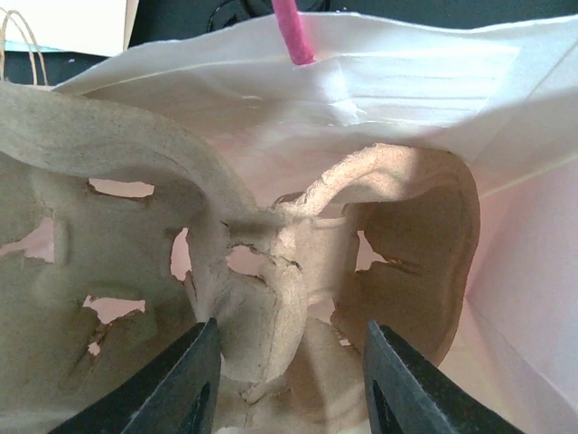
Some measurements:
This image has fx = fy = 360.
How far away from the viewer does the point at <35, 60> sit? about 17.2 inches
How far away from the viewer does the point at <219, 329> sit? about 3.8 inches
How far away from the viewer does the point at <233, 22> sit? about 13.4 inches
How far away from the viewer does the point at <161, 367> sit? about 2.7 inches
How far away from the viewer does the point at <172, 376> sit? about 2.6 inches
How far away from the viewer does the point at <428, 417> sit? about 2.2 inches
